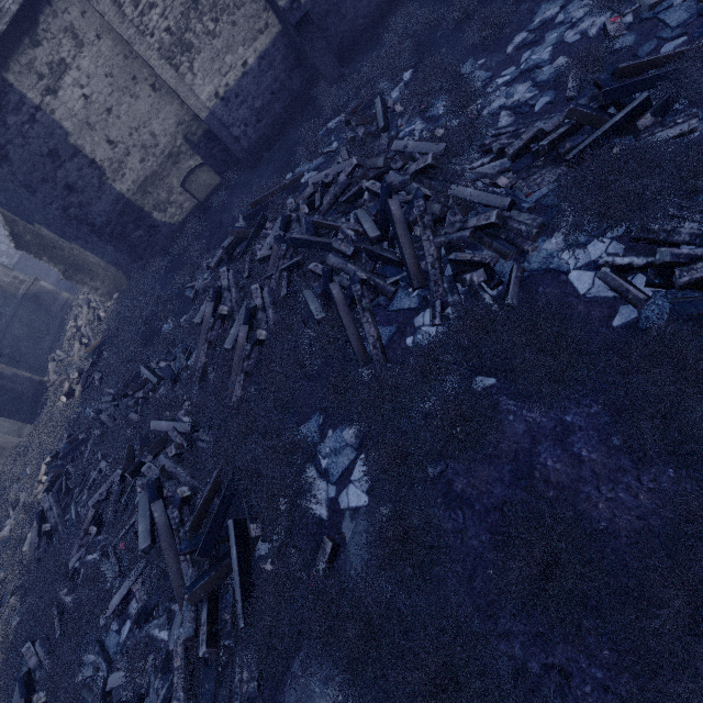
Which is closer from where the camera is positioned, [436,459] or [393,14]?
[436,459]

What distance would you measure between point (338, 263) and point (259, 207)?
16.2 ft

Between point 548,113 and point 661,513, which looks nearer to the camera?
point 661,513

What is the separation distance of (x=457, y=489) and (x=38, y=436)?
1594cm

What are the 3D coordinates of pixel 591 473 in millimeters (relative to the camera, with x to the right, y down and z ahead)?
(2393, 1221, 3504)

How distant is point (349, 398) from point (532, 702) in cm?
367

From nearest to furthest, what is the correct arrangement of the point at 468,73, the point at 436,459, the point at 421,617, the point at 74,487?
the point at 421,617 < the point at 436,459 < the point at 468,73 < the point at 74,487

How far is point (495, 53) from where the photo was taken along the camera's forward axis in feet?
25.7

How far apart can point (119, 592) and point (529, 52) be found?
13.2 metres

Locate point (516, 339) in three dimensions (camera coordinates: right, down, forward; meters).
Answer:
(2.02, -0.14, 4.29)

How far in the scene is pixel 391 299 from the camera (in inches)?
242

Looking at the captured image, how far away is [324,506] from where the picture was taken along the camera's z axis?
16.5 feet

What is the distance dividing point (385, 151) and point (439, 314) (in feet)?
17.8

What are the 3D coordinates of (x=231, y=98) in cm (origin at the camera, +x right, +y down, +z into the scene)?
(-425, -894, 1241)

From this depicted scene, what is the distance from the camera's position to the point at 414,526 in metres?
4.04

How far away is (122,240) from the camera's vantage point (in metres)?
14.4

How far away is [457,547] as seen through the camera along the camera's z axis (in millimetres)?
3895

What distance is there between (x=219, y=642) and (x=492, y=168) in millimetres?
8366

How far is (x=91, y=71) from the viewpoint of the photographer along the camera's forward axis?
11.2 m

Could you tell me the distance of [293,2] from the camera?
1073 centimetres

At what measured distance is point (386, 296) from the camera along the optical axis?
244 inches

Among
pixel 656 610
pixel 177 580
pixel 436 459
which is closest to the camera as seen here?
pixel 656 610

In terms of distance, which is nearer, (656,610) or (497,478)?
(656,610)
